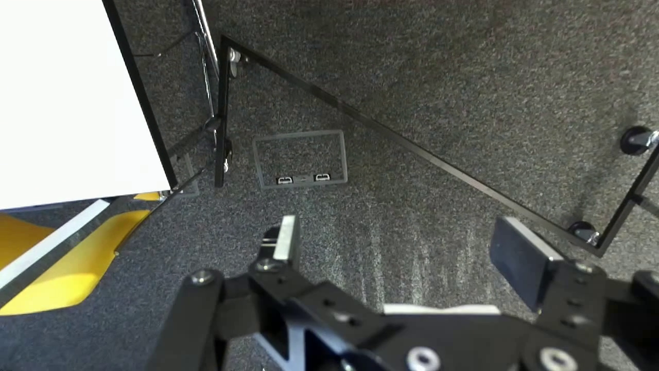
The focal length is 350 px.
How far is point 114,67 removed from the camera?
49.4cm

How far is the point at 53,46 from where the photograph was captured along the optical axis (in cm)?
48.7

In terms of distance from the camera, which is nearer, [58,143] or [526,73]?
[58,143]

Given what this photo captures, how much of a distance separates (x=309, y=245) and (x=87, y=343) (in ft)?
4.442

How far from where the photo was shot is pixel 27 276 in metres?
0.435

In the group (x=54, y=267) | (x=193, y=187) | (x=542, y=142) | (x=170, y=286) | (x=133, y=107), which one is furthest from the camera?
(x=170, y=286)

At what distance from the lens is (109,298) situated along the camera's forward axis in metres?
1.696

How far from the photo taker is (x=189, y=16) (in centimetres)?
114.5

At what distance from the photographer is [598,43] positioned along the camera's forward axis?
1.119 m

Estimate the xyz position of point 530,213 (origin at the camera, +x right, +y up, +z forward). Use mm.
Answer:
(736, -100, 1260)

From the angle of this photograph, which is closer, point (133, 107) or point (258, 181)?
point (133, 107)

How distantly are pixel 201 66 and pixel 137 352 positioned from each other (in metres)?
1.540

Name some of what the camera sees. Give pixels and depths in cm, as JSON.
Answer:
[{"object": "white table", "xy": [72, 103], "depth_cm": 52.0}, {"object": "floor panel", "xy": [303, 156], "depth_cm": 133.5}, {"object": "dark carpet", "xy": [489, 93], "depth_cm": 119.9}, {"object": "yellow chair", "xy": [77, 280], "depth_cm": 68.0}]

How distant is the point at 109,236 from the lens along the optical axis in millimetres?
767

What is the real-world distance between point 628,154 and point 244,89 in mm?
1359

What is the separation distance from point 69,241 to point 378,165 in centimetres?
101.9

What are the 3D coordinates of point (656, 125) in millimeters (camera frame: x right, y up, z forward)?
(1145, 205, 1217)

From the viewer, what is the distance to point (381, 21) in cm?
112.3
